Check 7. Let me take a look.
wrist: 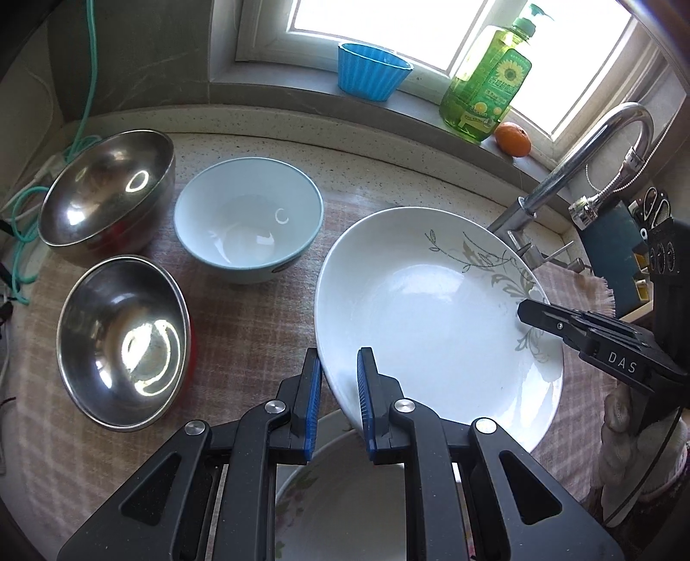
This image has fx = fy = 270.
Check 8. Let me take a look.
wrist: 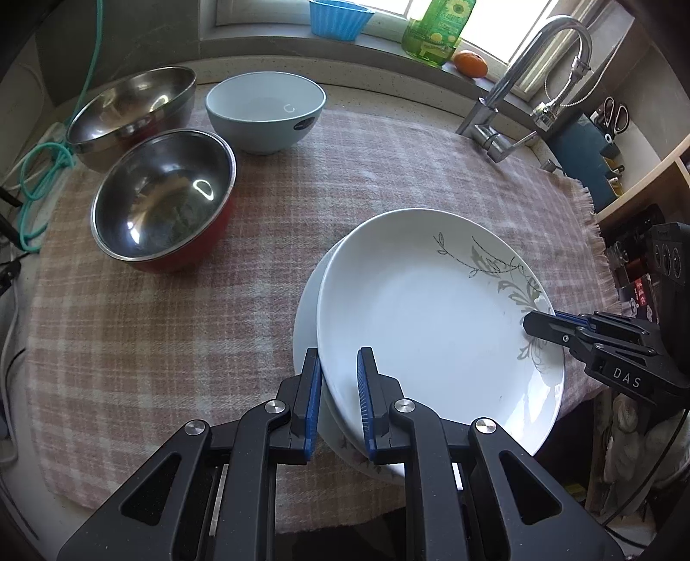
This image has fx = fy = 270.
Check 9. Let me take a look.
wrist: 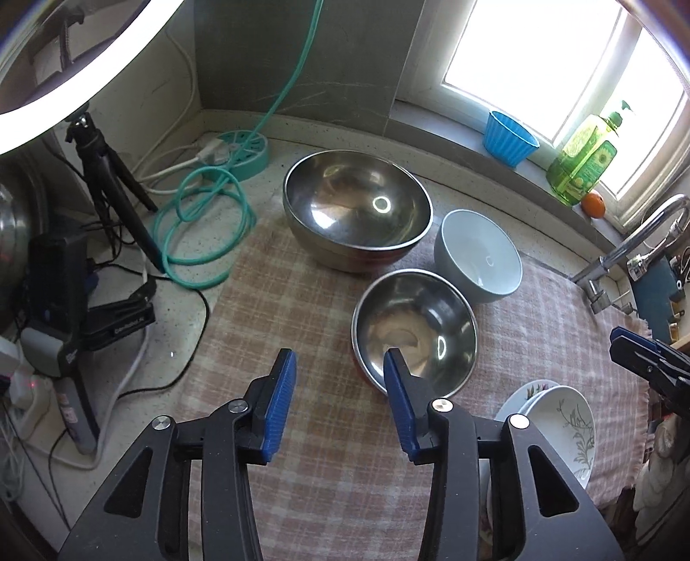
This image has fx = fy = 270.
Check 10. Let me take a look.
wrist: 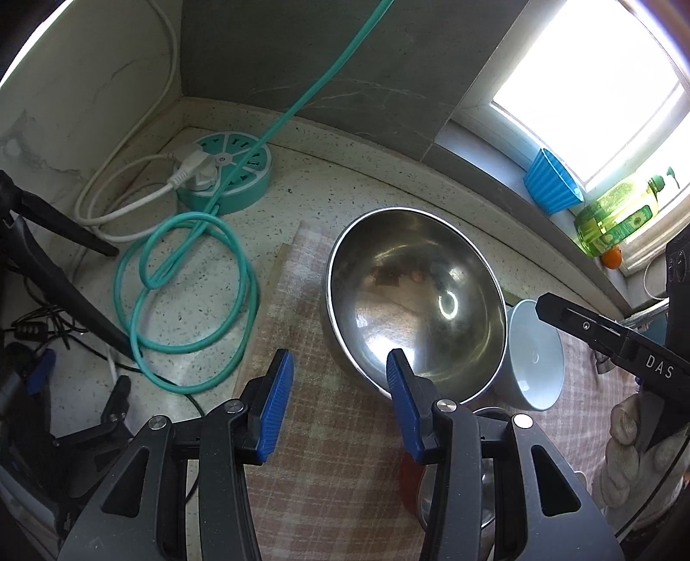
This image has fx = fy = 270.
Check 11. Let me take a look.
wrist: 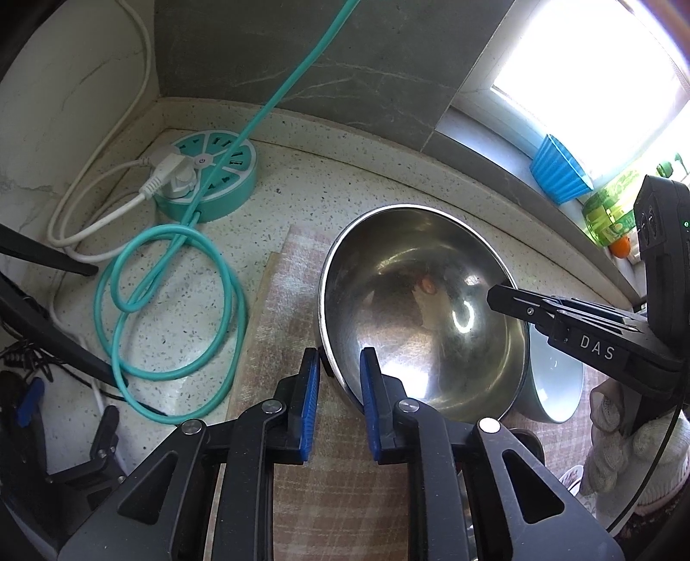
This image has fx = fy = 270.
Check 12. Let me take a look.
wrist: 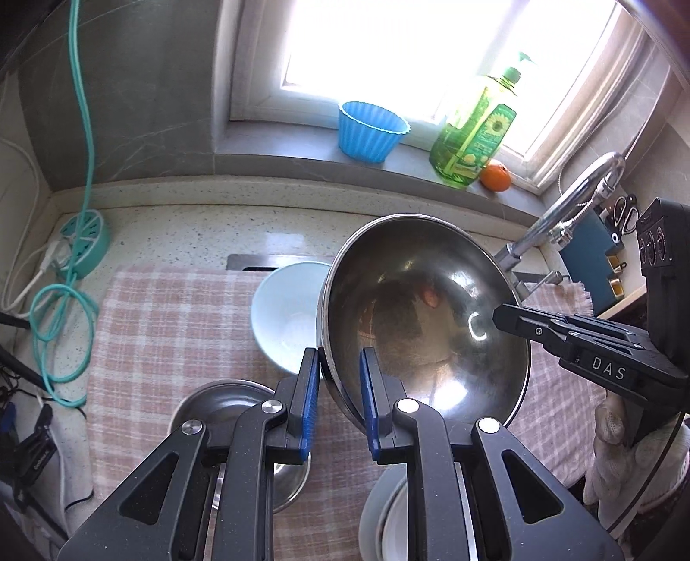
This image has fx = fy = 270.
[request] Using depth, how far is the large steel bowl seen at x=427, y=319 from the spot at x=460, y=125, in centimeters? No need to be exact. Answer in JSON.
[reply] {"value_cm": 36}
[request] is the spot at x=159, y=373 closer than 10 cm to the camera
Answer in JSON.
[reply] {"value": false}
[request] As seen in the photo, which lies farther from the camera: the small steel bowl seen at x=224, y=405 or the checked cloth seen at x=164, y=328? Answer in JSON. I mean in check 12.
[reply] {"value": "checked cloth"}
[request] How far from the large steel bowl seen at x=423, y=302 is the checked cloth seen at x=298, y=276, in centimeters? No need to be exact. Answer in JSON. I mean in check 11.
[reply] {"value_cm": 9}
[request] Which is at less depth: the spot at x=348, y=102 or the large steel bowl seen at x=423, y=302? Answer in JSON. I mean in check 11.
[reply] {"value": "large steel bowl seen at x=423, y=302"}
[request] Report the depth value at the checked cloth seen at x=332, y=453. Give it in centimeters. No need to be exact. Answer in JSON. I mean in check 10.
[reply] {"value_cm": 17}
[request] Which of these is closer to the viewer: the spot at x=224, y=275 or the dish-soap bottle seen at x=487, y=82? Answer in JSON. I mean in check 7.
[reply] {"value": "spot at x=224, y=275"}
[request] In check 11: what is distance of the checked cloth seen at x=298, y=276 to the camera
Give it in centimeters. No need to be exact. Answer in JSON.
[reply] {"value_cm": 19}
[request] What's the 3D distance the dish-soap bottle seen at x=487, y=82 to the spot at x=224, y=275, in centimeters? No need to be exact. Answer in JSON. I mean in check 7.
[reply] {"value_cm": 41}
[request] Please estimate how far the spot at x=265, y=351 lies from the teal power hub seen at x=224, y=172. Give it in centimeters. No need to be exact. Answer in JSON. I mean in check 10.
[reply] {"value_cm": 19}
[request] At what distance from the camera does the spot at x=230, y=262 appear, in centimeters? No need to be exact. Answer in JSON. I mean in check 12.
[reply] {"value_cm": 32}
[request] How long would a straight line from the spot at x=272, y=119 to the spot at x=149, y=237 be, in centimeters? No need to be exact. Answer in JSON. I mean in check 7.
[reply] {"value_cm": 25}
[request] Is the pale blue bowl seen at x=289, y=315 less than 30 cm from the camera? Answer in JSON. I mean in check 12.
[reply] {"value": true}
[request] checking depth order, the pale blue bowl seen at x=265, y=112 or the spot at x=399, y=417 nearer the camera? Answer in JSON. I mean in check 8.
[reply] {"value": "spot at x=399, y=417"}
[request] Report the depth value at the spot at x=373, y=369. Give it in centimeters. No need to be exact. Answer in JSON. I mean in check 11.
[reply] {"value_cm": 10}
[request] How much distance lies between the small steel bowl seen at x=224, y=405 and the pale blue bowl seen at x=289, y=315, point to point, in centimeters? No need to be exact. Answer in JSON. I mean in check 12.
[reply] {"value_cm": 10}
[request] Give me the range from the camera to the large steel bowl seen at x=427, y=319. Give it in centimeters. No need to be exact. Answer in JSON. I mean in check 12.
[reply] {"value_cm": 17}
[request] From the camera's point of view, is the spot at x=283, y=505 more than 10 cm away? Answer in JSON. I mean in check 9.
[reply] {"value": true}
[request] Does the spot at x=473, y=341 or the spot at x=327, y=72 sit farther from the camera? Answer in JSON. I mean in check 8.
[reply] {"value": "spot at x=327, y=72"}
